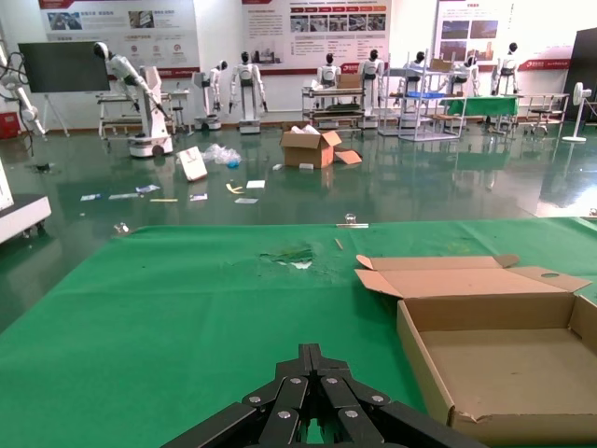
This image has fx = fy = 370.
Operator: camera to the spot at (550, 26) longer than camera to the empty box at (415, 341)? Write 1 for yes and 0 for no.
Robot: 1
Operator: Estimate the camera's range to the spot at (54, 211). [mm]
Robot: 2987 millimeters
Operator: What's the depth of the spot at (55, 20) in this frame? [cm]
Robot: 494.7 centimeters
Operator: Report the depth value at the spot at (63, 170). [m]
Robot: 4.126 meters
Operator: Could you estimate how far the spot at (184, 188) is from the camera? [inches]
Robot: 140.4 inches
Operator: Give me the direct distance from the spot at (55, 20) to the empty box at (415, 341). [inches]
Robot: 251.4 inches
